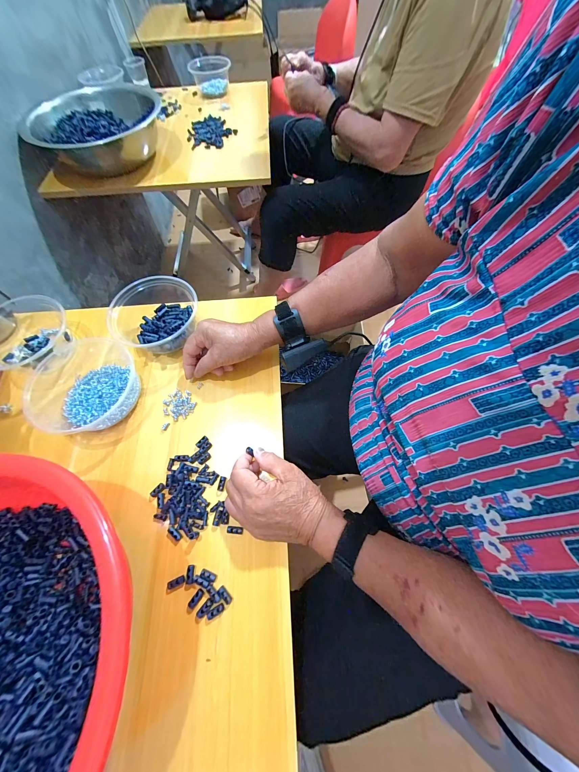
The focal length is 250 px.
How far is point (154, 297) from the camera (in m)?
0.38
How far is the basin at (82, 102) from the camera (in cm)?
62.6
